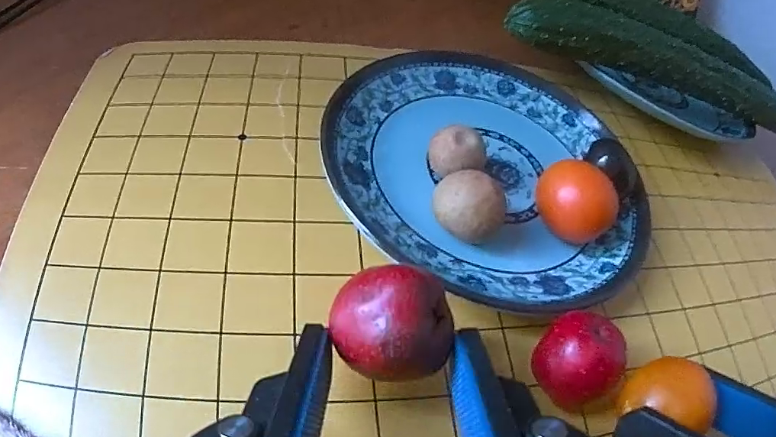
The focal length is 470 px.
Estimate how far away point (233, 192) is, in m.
0.172
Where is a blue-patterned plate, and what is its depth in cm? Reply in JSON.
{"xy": [353, 163], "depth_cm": 18.0}
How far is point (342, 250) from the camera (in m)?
0.165
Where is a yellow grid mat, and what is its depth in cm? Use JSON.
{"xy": [162, 186], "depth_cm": 16.8}
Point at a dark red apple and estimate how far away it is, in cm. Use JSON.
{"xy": [391, 320], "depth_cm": 10.6}
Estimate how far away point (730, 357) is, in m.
0.162
